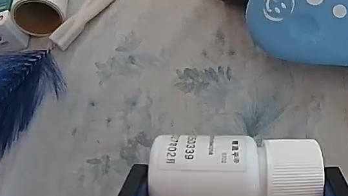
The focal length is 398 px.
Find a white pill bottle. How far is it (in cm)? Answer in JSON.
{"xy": [232, 178], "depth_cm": 10.8}
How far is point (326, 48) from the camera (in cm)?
21.5
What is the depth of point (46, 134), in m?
0.252
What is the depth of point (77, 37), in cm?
29.4
